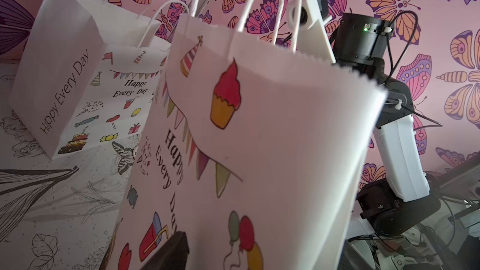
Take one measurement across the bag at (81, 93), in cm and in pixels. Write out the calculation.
Physical span ≈ 29.3 cm
Endpoints: (58, 156), (114, 5)
Apparent span = √((114 - 58)² + (156 - 5)²) = 161 px
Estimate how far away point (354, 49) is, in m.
0.288
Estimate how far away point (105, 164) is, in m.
0.457
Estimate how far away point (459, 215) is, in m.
0.497
